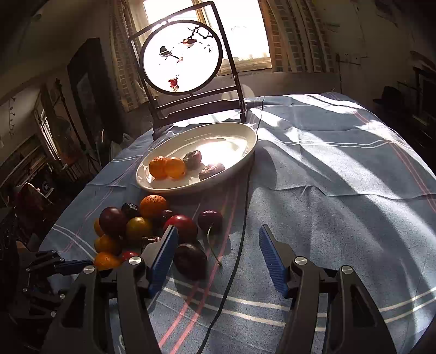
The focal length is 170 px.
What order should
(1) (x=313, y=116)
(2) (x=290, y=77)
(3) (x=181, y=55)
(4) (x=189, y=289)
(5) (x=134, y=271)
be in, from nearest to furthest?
(5) (x=134, y=271) < (4) (x=189, y=289) < (1) (x=313, y=116) < (3) (x=181, y=55) < (2) (x=290, y=77)

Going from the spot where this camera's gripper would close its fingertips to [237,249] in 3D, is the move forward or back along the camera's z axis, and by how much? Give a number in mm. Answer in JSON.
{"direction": "forward", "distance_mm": 41}

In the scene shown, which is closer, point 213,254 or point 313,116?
point 213,254

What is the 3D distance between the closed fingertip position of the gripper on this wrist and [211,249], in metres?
0.058

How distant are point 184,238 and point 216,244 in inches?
1.48

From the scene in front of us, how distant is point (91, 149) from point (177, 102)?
1800mm

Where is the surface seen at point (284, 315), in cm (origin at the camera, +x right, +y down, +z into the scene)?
(5.0, 9.9, 9.2)

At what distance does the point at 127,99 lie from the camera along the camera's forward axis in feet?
3.540

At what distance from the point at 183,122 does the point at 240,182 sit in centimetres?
49.8

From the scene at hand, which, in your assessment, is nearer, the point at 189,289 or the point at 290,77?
the point at 189,289

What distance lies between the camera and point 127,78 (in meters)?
1.010

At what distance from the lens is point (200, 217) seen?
0.638ft

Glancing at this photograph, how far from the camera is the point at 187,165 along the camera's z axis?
31.0 cm

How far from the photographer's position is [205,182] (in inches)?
8.95

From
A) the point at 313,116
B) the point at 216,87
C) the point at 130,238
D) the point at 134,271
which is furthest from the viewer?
the point at 216,87

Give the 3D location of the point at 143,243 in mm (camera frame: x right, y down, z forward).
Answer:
(-92, 71, 183)

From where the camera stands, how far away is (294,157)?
27.2 centimetres

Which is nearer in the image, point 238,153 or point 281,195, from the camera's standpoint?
point 281,195

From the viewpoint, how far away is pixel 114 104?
1.342 m

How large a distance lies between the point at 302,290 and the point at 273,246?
0.038 meters

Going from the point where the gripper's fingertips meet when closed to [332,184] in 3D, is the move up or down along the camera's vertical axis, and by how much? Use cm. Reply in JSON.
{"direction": "up", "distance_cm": 3.7}

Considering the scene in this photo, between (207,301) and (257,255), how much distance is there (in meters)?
0.067

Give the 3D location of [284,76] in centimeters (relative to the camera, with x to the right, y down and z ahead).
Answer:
(45.2, -75.6, 91.1)

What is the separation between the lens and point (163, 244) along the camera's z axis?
94 mm

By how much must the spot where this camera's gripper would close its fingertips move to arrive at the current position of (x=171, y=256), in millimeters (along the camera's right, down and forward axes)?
(-32, 10, -30)

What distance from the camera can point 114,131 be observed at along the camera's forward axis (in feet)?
4.682

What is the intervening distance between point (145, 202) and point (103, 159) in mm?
1829
